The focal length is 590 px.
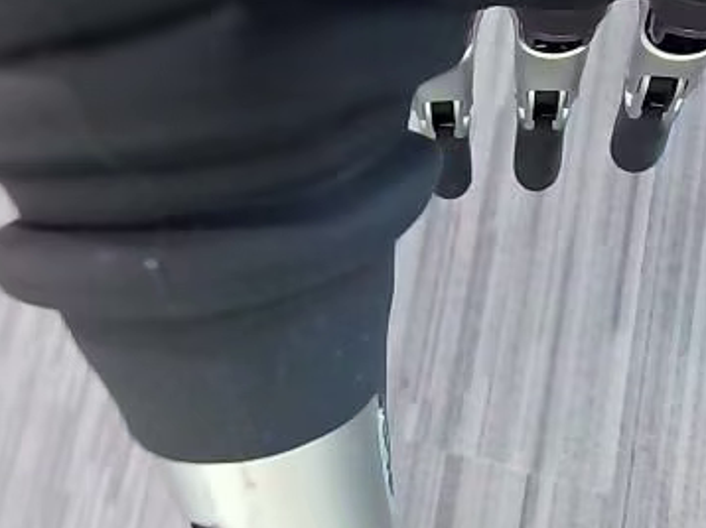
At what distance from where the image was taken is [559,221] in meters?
0.69

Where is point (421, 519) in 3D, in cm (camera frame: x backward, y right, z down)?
(-72.5, 8.5, 32.1)

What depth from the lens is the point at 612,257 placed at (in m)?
0.63

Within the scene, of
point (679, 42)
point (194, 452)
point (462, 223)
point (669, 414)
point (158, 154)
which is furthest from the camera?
point (462, 223)

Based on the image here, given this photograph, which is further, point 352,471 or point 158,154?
point 352,471

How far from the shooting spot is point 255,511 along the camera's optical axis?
0.07m

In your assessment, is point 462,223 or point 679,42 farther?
point 462,223

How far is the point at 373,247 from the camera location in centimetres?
6.4

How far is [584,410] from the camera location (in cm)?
60.3

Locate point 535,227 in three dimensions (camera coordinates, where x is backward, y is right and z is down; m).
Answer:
(-0.714, 0.225, -0.046)

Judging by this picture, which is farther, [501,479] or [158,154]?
[501,479]

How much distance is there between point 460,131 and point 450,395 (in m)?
0.62

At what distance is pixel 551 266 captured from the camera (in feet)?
2.24

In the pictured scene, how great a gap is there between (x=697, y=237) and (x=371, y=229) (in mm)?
611

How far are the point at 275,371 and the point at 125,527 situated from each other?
59.73 inches

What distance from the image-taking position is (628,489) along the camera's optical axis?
1.792 ft

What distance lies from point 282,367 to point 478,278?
2.342 ft

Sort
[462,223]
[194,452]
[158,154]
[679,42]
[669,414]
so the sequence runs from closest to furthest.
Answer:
1. [158,154]
2. [194,452]
3. [679,42]
4. [669,414]
5. [462,223]

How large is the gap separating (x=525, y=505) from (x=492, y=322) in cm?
22.0

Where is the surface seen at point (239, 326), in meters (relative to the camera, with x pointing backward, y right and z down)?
(-0.062, -0.011, 0.006)

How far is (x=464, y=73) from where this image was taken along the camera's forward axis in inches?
5.91

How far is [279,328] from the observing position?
63 millimetres

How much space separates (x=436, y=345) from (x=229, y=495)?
72.4 centimetres
